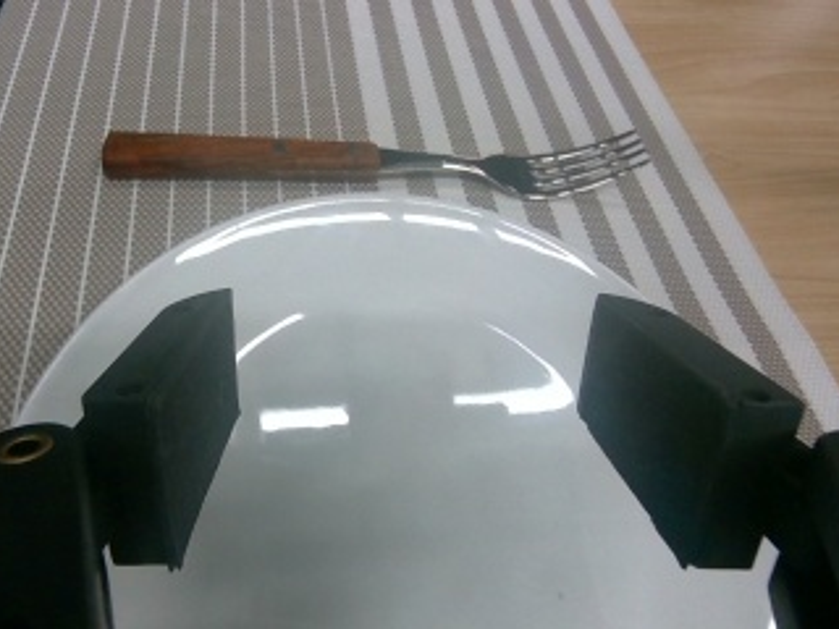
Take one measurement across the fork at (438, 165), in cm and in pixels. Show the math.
Actual span ~ 21.8 cm
Endpoints: (103, 165), (643, 165)
Span in the image = 643 - 103 = 540 px
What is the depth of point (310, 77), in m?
0.25
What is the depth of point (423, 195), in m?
0.22
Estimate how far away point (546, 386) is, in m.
0.18
